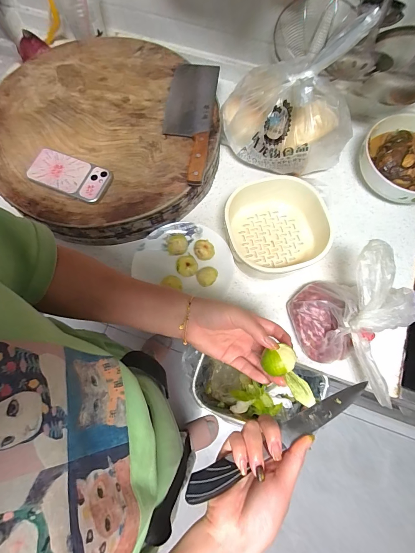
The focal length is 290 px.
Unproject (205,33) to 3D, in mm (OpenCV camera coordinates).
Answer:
(-4, -549, 666)

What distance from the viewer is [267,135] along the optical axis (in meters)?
0.526

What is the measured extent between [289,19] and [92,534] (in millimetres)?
786

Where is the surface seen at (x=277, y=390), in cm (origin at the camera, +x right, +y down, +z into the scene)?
(15.8, 25.7, 66.0)

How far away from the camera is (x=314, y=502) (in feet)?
3.790

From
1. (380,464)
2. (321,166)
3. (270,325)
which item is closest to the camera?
(270,325)

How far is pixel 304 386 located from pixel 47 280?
31.8 cm

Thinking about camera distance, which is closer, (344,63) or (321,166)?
(344,63)

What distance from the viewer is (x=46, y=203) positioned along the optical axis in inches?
21.17

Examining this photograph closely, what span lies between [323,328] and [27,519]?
1.460 feet

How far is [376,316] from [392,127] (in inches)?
16.90

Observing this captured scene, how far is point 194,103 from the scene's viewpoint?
1.950 ft

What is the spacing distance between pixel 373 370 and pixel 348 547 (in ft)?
3.686

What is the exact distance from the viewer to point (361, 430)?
1193 millimetres

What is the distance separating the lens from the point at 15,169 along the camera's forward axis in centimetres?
55.6

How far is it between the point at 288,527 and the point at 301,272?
3.817 ft

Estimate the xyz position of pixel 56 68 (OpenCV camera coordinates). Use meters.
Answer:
(-0.329, -0.455, 0.641)

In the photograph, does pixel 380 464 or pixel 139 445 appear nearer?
pixel 139 445

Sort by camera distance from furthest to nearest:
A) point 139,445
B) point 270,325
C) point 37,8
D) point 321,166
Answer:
point 37,8 > point 321,166 > point 270,325 > point 139,445

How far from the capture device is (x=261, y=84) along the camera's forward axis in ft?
1.738

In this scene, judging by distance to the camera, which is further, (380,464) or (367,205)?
(380,464)

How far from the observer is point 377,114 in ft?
2.147

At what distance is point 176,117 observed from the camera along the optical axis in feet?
1.932
